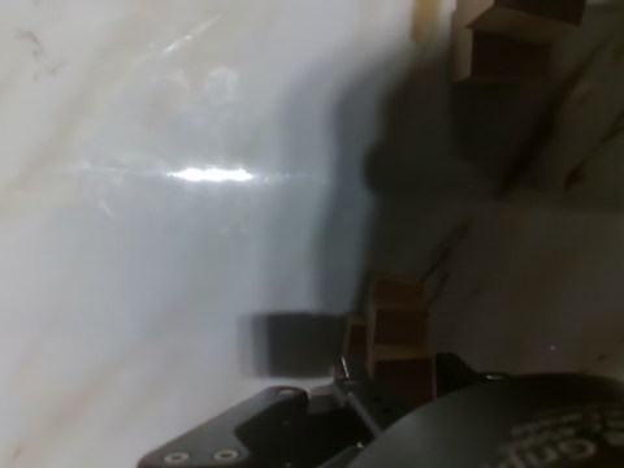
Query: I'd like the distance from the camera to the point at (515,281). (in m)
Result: 0.261 m.
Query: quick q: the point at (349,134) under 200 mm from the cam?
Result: No.
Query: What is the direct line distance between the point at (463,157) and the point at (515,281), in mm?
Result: 59 mm.
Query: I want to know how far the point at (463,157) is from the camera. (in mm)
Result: 253 mm.
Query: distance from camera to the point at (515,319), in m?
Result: 0.263 m.
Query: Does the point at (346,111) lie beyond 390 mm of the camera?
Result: No.
